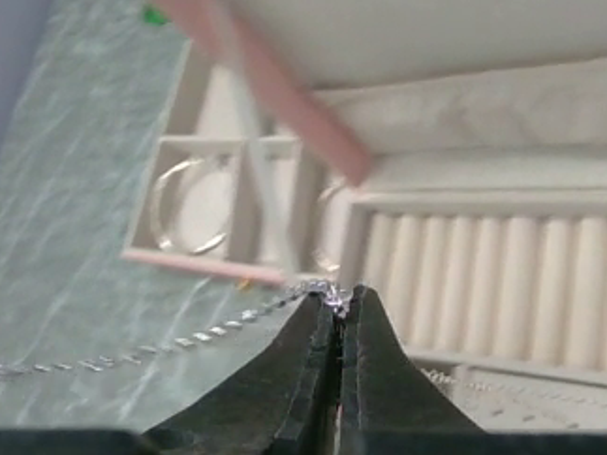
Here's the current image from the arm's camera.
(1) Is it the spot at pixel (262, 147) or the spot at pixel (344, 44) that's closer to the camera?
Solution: The spot at pixel (344, 44).
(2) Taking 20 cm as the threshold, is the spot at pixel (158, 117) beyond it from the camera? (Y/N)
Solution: Y.
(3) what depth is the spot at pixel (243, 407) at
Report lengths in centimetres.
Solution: 9 cm.
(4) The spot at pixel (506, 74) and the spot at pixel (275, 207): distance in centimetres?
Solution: 24 cm.
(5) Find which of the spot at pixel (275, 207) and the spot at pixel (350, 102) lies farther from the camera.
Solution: The spot at pixel (275, 207).
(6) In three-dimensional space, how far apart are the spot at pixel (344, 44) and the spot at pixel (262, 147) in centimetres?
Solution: 22 cm.
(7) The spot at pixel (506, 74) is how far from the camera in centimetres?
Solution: 24 cm.
